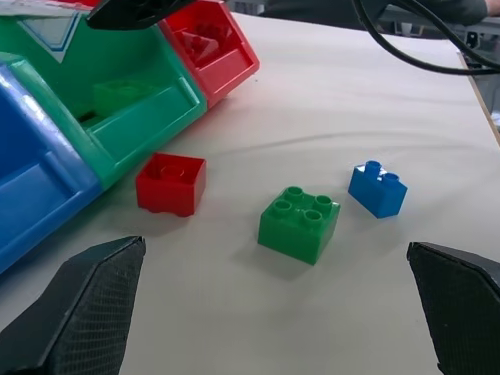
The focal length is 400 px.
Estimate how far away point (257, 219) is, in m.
0.227
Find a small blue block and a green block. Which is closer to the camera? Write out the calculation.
Small blue block: pixel (377, 188), depth ~ 23.2 cm
Green block: pixel (297, 225), depth ~ 19.4 cm
Comparison: 19.4 < 23.2
Closer to the camera: green block
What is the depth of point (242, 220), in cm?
22.6
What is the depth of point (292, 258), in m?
0.203
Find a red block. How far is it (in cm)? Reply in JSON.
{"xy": [171, 183], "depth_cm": 21.0}
